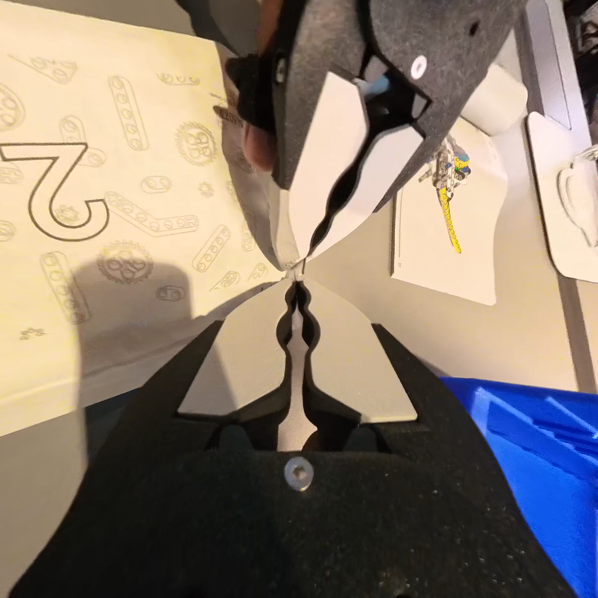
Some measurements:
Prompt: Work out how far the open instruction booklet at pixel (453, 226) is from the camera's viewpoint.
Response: 230 millimeters

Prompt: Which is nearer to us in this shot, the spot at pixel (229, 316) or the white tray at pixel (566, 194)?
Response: the spot at pixel (229, 316)

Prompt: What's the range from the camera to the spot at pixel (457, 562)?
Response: 40 millimeters

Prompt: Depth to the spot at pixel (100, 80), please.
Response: 133 millimeters

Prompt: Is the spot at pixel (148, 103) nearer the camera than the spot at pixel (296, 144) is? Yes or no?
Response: no

